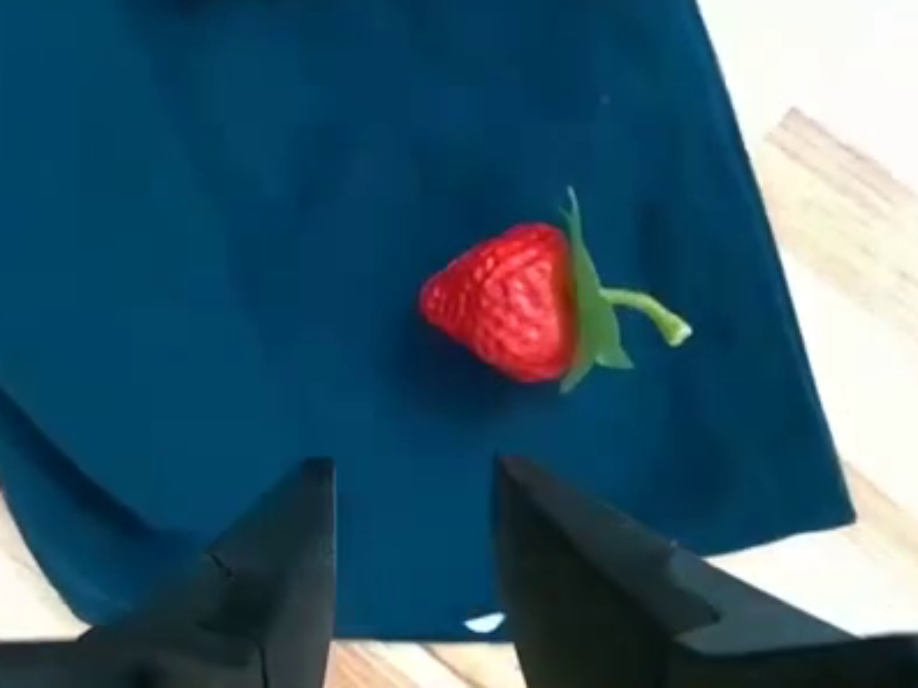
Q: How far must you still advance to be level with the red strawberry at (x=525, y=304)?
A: 4.7 centimeters.
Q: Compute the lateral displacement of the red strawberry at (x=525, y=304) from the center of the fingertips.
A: 2.4 centimeters right.
